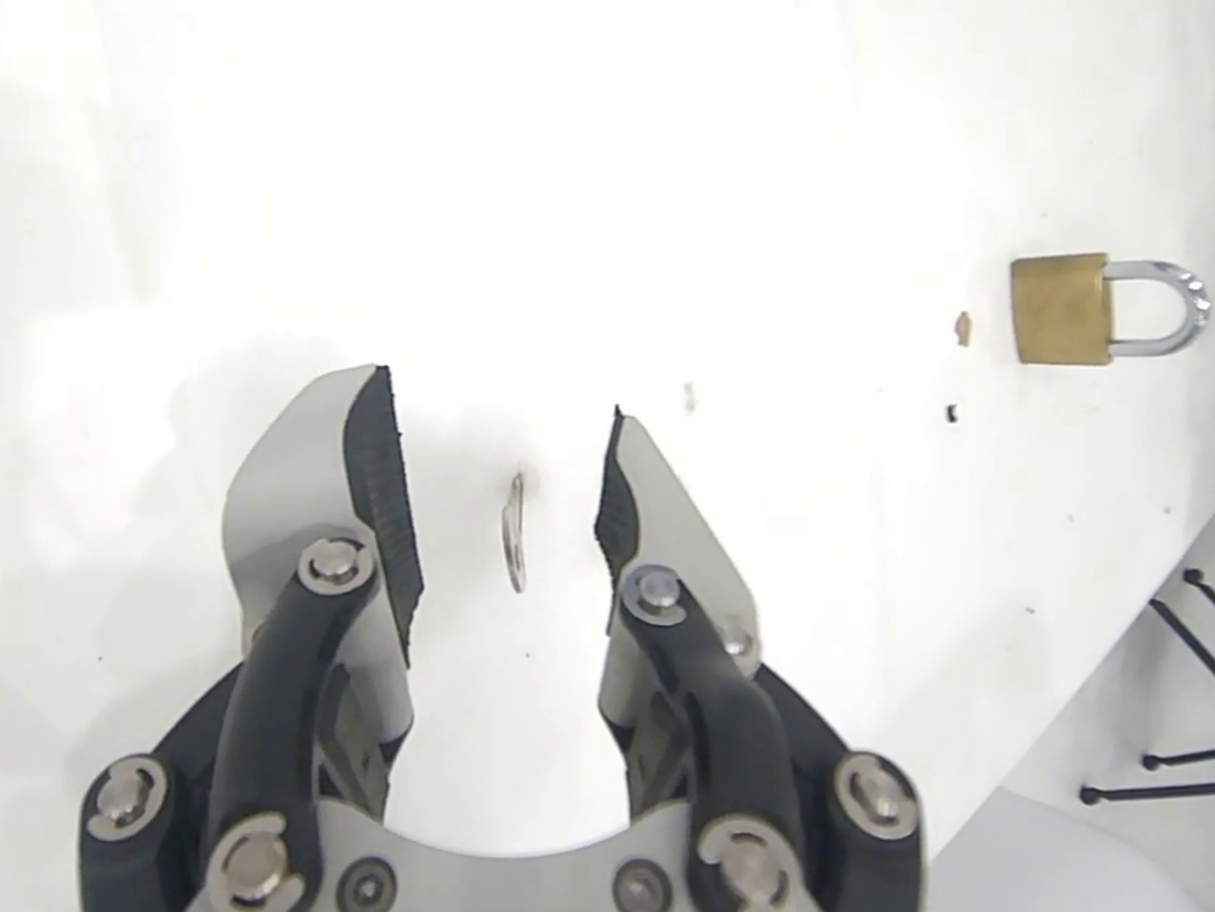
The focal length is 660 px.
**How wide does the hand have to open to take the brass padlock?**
1.5 inches

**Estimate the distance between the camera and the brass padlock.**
9.9 inches

